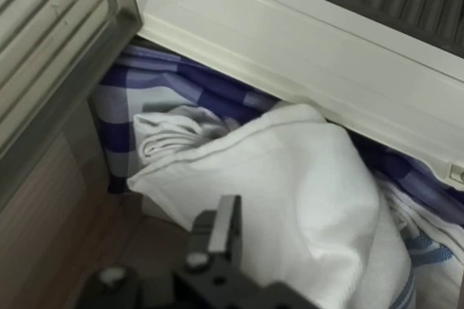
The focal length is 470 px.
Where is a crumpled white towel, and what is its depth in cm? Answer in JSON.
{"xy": [306, 178], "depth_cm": 23.3}
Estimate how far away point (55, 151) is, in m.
0.32
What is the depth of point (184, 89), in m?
0.27
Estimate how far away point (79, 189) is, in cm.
38.3
